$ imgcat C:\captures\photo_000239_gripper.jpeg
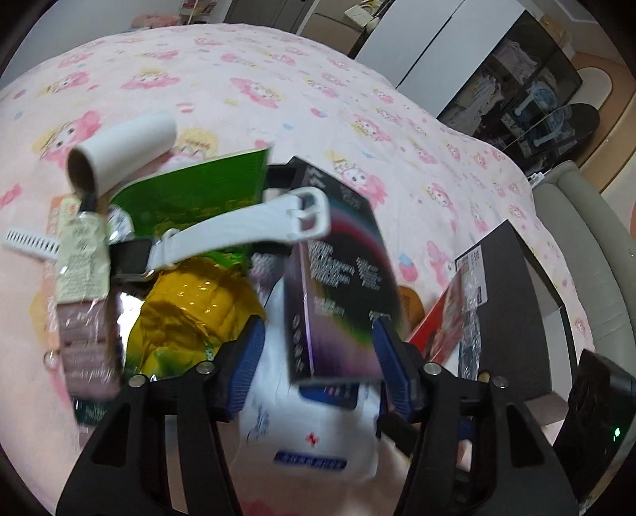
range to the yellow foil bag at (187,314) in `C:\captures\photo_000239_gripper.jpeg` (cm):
8.9
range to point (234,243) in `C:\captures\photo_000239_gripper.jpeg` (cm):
8.6
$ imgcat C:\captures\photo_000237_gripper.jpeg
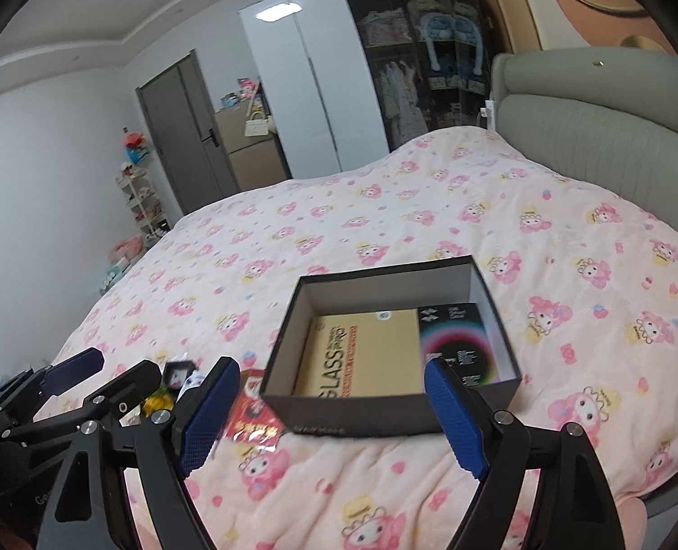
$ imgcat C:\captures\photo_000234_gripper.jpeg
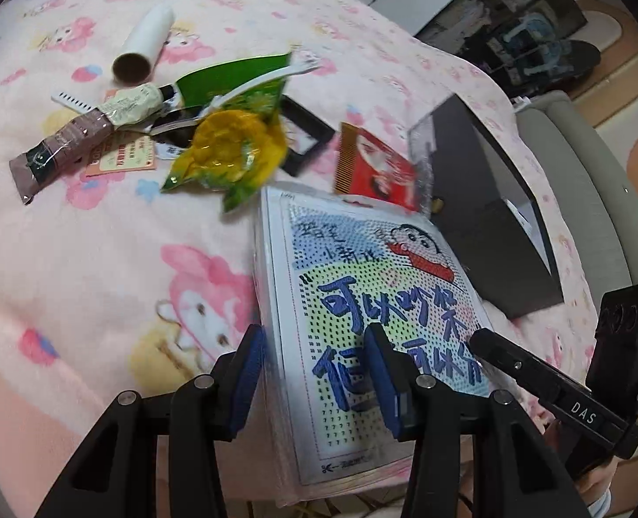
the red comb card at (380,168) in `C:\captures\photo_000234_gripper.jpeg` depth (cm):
27.7
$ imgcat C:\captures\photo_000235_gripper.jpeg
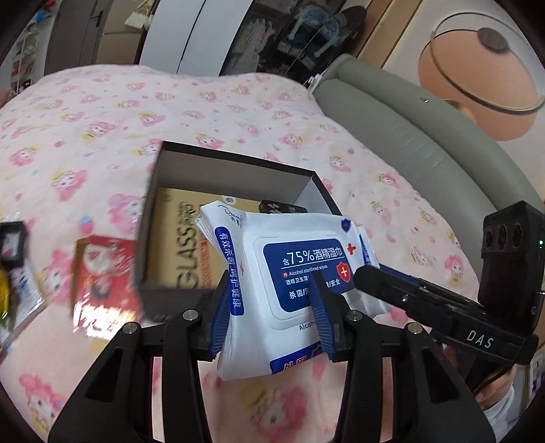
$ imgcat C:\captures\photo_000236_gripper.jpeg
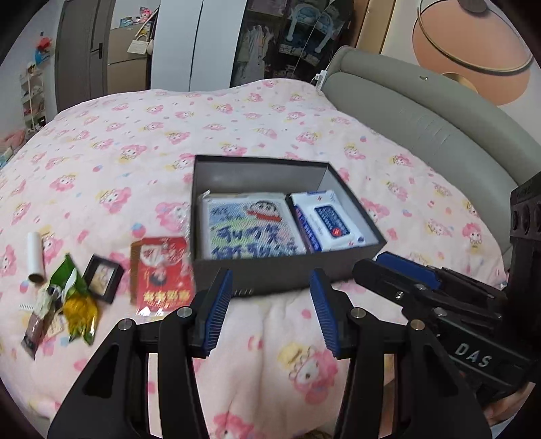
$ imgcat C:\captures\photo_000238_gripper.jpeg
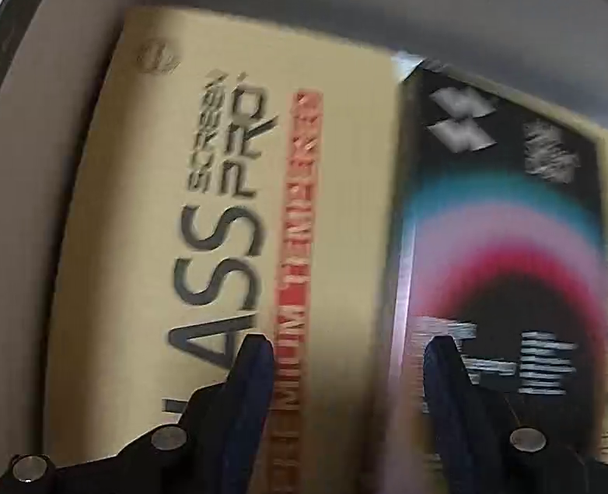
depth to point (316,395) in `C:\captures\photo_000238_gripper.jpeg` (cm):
15.3
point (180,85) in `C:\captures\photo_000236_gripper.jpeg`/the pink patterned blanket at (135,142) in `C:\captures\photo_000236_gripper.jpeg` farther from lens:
point (180,85) in `C:\captures\photo_000236_gripper.jpeg`
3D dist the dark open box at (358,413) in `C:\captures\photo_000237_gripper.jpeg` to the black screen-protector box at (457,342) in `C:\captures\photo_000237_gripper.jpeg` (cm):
18.0
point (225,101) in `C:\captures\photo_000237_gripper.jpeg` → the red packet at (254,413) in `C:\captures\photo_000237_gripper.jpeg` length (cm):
244.0
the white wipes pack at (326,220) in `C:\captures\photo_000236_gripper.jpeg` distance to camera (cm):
37.4
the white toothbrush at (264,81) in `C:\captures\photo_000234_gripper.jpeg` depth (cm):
15.0
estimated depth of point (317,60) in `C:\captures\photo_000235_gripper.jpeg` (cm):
158.8
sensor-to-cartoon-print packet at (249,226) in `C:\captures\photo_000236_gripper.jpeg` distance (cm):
35.8
